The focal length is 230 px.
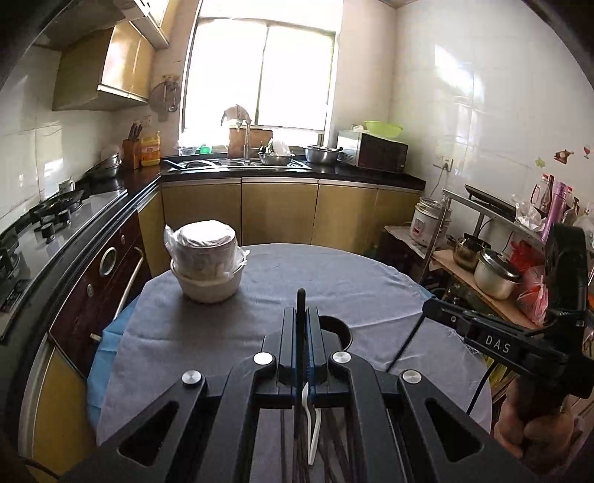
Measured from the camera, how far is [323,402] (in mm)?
65

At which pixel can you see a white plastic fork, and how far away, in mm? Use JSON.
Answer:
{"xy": [316, 433], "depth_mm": 262}

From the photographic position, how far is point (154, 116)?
1145 mm

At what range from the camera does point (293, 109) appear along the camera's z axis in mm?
1511

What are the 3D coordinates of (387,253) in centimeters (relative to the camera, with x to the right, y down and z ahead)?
(63.2, -1.5, 150.5)

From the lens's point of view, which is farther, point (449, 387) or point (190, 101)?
point (190, 101)

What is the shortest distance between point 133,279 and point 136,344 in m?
0.285

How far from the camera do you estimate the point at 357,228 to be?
4.754ft

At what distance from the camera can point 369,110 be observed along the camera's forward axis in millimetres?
1595

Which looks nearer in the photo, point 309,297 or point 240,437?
point 240,437

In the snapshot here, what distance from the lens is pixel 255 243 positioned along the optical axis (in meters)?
1.286

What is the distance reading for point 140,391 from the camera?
271mm

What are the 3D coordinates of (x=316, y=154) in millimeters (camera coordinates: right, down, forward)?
(139, -708, 1497)

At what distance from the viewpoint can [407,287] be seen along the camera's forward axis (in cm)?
62.5

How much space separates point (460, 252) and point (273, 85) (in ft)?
5.405

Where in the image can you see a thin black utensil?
(301, 303)

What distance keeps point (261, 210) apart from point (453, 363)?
3.584 ft

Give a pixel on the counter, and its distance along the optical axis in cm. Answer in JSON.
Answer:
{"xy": [371, 290], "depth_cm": 60.4}

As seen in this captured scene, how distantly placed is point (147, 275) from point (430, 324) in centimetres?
93.5

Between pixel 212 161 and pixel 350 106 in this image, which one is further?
pixel 350 106
